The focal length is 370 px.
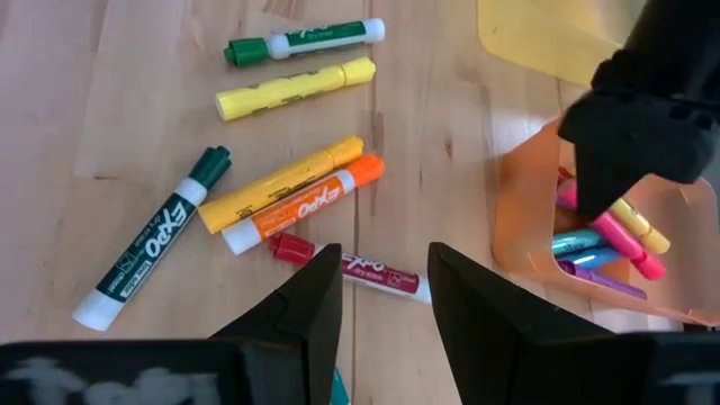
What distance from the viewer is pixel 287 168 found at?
241 millimetres

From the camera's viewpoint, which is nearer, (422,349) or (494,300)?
(494,300)

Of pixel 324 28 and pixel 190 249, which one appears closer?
pixel 190 249

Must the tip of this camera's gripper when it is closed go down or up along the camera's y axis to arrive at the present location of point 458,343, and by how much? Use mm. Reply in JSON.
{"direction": "down", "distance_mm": 17}

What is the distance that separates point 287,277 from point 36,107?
177 mm

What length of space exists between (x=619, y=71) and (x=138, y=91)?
0.283 meters

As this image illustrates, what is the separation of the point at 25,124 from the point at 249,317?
229 millimetres

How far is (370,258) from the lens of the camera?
0.867ft

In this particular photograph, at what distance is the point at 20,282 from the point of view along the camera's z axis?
190mm

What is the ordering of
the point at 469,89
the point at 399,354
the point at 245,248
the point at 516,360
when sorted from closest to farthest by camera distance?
the point at 516,360, the point at 245,248, the point at 399,354, the point at 469,89

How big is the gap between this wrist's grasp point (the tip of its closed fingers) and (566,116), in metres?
0.121

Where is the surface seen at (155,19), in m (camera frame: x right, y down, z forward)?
(-0.137, -0.121, 0.244)

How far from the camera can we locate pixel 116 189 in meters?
0.215

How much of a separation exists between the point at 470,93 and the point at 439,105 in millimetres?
39

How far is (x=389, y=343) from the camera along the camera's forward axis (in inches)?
10.09

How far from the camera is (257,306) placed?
2.75 inches

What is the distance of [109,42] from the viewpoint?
0.231 m

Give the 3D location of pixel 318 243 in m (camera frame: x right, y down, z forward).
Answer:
(-0.027, 0.030, 0.253)

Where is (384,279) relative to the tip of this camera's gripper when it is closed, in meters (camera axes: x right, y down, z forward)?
(0.007, 0.036, 0.139)

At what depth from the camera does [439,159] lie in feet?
0.999

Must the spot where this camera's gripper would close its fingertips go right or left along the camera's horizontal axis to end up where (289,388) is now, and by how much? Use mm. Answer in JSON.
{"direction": "left", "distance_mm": 21}

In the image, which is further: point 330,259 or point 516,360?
point 330,259

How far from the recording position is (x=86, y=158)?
0.697 feet

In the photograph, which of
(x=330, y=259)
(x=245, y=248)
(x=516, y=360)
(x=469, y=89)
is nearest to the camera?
(x=516, y=360)

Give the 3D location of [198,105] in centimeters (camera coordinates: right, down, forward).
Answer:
(-10.6, -6.3, 24.3)

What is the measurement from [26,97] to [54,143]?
3.1 centimetres

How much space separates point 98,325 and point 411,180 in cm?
21.9
